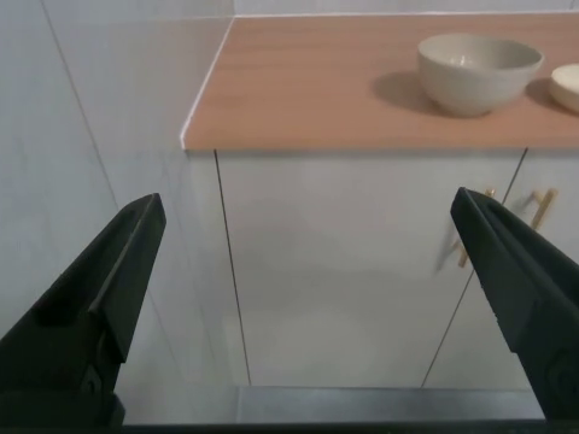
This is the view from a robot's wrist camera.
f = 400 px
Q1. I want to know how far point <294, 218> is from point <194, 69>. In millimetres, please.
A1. roughly 236 millimetres

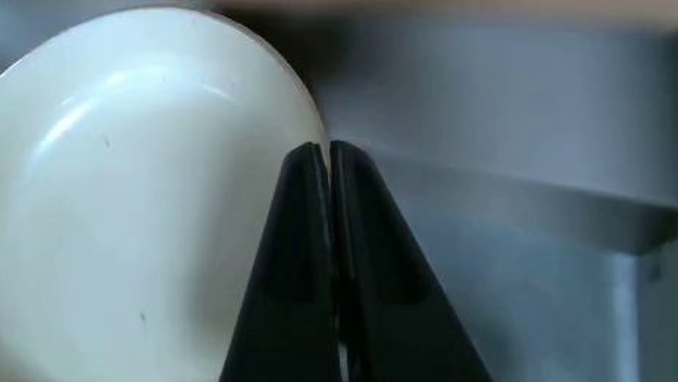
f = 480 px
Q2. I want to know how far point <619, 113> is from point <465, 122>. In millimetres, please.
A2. roughly 144 millimetres

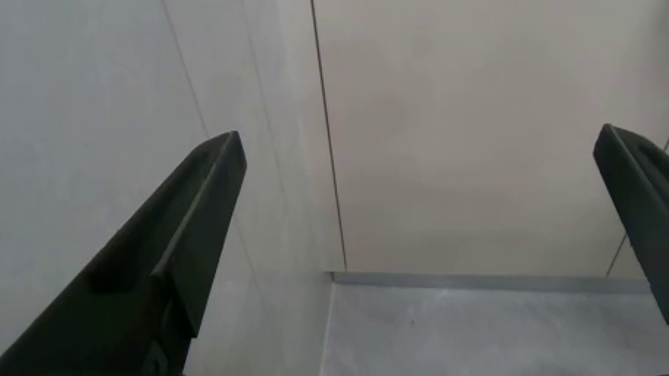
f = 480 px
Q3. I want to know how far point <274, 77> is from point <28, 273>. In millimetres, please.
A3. roughly 291 millimetres

